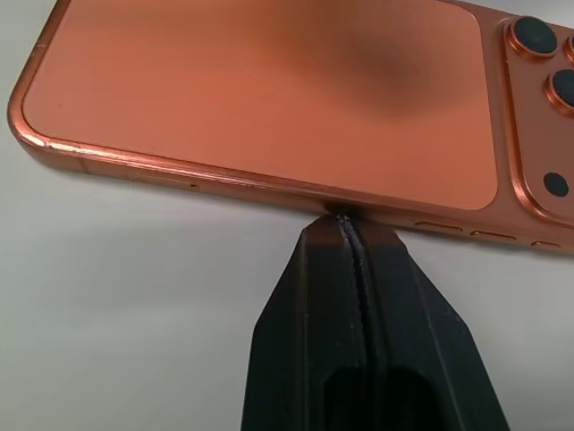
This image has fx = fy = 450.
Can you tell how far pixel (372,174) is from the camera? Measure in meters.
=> 0.09
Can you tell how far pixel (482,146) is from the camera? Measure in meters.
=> 0.10
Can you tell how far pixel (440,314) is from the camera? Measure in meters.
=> 0.06
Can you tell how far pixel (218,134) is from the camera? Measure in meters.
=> 0.09
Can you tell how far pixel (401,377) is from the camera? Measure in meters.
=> 0.06
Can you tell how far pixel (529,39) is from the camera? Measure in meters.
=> 0.11
